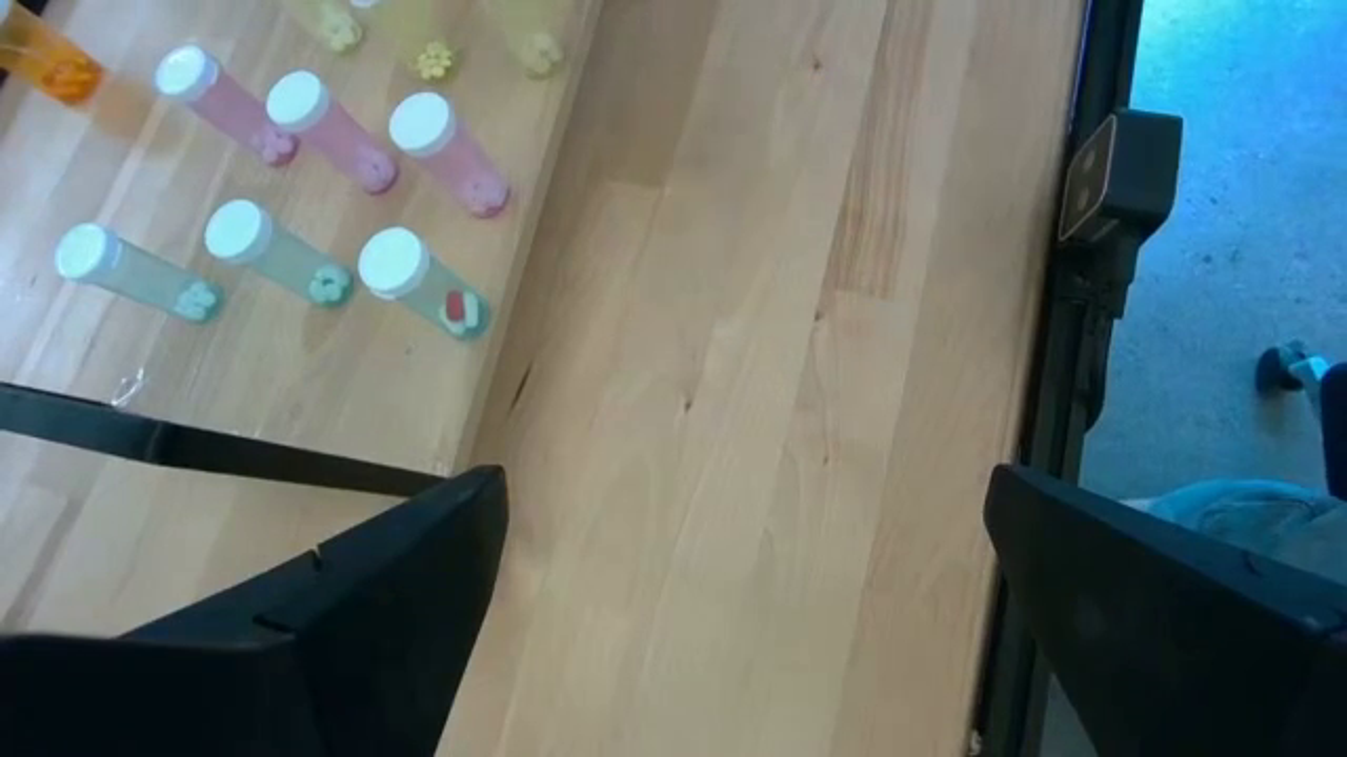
(1) To crop the white-capped green medicine bottle located at (249,240) out of the photo while keeping the pink bottle located at (306,114), which edge should you trim from: top or bottom?
A: bottom
B: top
Solution: A
(2) From the camera's view, is it untrue that the orange bottle located at (45,59) is not to the left of the white-capped green medicine bottle located at (249,240)?
A: yes
B: no
Solution: A
(3) If the camera had to dodge the orange bottle located at (45,59), which way should it dodge, right or left?
A: right
B: left
Solution: A
(4) Compared with the pink bottle located at (306,114), does the orange bottle located at (45,59) need the focus ring turned more toward minimum focus?
A: yes
B: no
Solution: B
